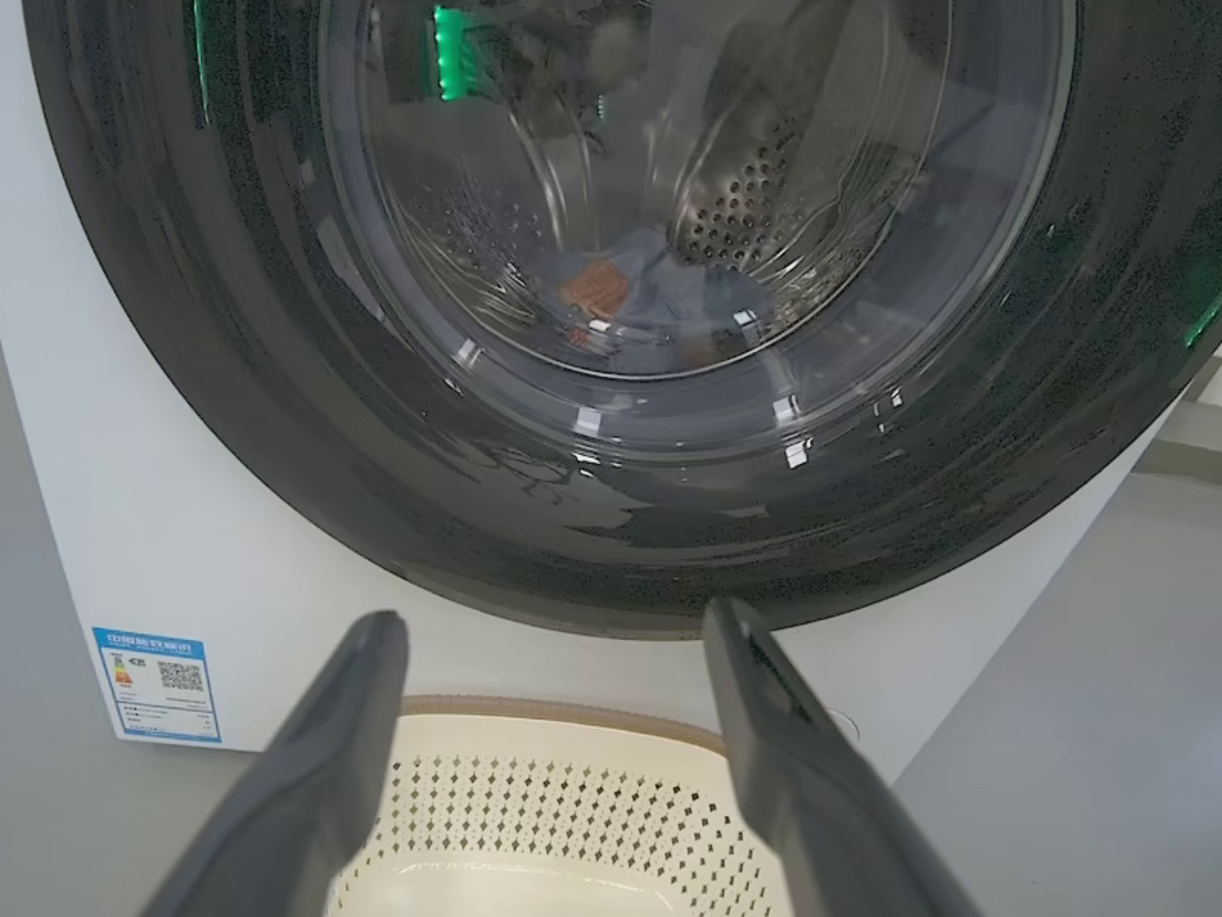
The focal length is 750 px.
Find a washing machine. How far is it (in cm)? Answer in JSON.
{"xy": [391, 366], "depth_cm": 34.2}
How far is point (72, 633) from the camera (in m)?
0.593
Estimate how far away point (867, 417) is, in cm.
36.6
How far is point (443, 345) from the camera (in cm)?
35.6
